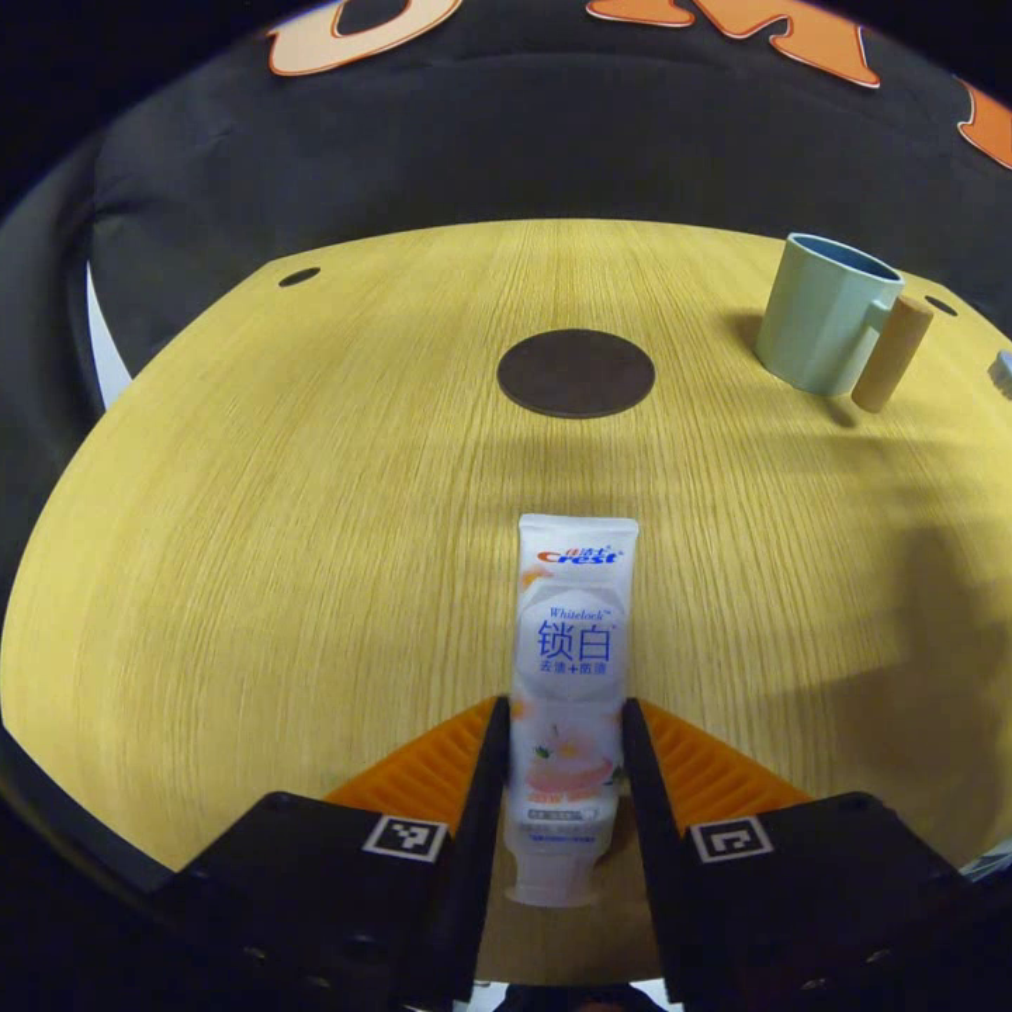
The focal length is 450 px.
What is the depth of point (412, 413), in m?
0.24
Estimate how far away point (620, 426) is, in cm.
23.5
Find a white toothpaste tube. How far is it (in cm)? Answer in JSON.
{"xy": [576, 550], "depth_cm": 13.5}
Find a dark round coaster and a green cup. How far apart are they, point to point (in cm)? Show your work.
Dark round coaster: at (576, 374), depth: about 26.0 cm
Green cup: at (832, 293), depth: about 18.6 cm
Difference across the image: about 14.5 cm
Depth difference = 26.0 - 18.6 = 7.4 cm
Distance = sqrt(difference across the image^2 + depth difference^2) = sqrt(14.5^2 + 7.4^2) = 16.3 cm
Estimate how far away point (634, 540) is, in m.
0.14
